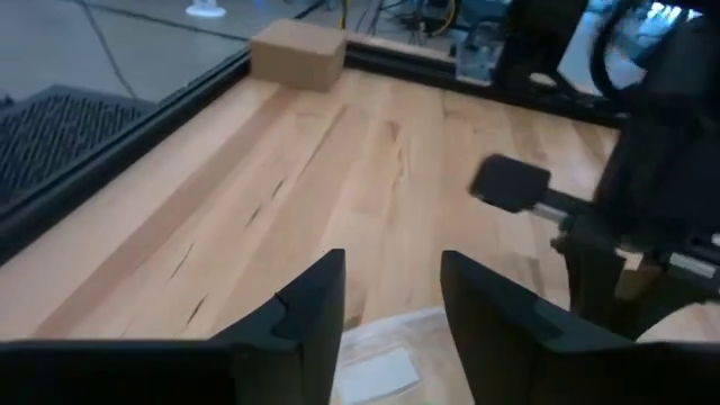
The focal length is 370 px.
### Estimate the vertical offset, in the tool frame, from the end-effector axis to the cardboard box at x=298, y=48. In cm, please. Reply in plain English.
For the arm to point straight at the cardboard box at x=298, y=48, its up/down shift in the gripper's own frame is 8.5 cm up.

### I need the approach-axis distance from the fingertips to the cardboard box at x=298, y=48. In cm, please. Reply in plain English.
Depth-wise, along the approach, the cardboard box at x=298, y=48 lies in front of the fingers by 39.9 cm.

### how much to nudge the hand left or right for the cardboard box at x=298, y=48
In cm, please. Reply in plain English.
Seen from the wrist camera, the cardboard box at x=298, y=48 is offset from the fingertips by 9.2 cm left.

